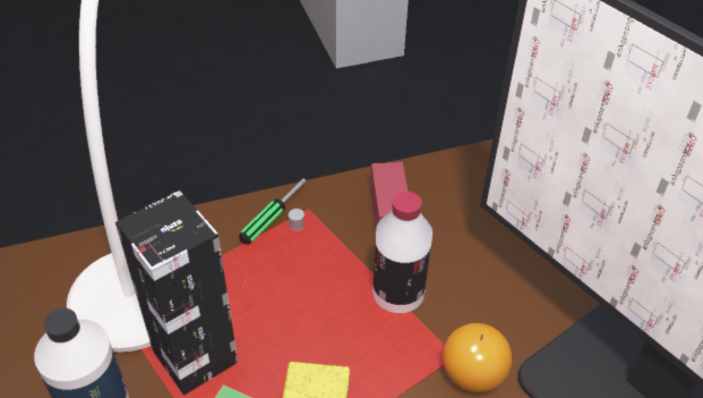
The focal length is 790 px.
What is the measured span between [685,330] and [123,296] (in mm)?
586

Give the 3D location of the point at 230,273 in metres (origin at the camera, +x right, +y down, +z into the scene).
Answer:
(-0.145, 0.089, 0.944)

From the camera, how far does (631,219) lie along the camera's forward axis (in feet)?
2.357

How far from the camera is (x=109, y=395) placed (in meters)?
0.771

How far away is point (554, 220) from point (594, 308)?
16.3 cm

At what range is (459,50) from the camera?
271.4 centimetres

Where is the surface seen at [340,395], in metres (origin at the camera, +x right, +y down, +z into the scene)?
(-0.012, 0.199, 0.805)

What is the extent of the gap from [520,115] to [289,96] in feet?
5.915

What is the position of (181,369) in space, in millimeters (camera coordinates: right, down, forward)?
(-171, 171, 796)

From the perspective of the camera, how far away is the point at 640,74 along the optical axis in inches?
25.17

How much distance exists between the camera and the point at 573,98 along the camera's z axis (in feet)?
2.326

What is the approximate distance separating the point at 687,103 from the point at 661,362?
0.292 m

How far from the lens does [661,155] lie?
0.659 meters

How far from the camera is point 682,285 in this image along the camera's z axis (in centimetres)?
70.4

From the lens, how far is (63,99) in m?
2.500

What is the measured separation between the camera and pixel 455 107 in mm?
2502
